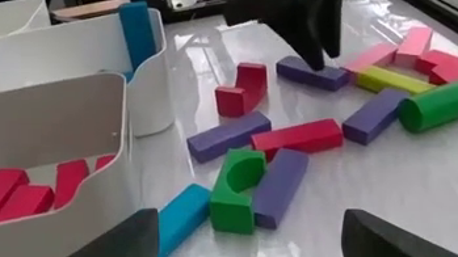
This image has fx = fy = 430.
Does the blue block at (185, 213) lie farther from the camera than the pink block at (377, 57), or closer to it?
closer

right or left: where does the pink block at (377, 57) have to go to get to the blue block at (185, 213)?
left

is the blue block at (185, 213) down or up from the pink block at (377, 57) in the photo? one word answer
down

